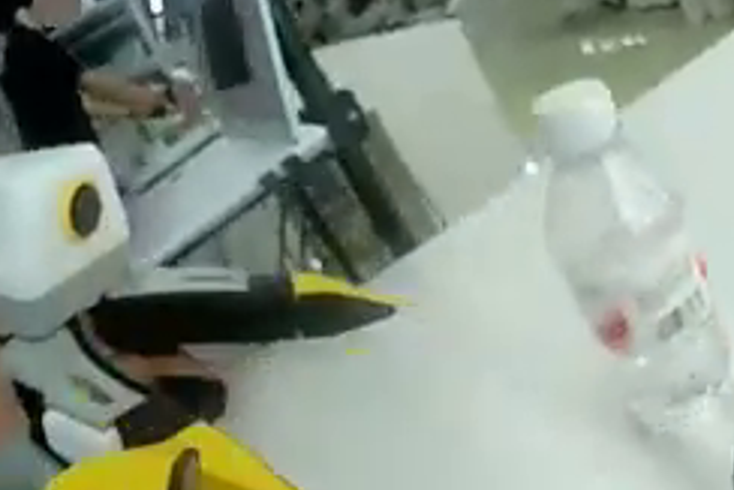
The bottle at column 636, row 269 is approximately 5.5 cm in width.
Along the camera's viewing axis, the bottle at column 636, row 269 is 24.0 cm out.
